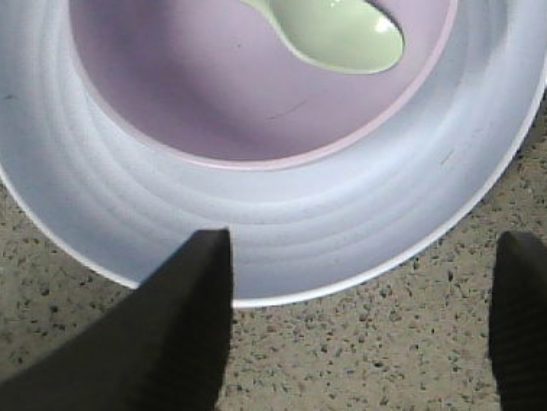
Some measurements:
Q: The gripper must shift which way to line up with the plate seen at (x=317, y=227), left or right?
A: Left.
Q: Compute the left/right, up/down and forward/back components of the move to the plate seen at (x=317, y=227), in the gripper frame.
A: Left: 1.7 cm; down: 5.6 cm; forward: 11.3 cm.
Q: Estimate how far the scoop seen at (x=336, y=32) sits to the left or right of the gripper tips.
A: Left: 1.1 cm.
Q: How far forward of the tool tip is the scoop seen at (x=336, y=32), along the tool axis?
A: 16.1 cm.
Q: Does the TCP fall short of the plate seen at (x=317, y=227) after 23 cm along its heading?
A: No.
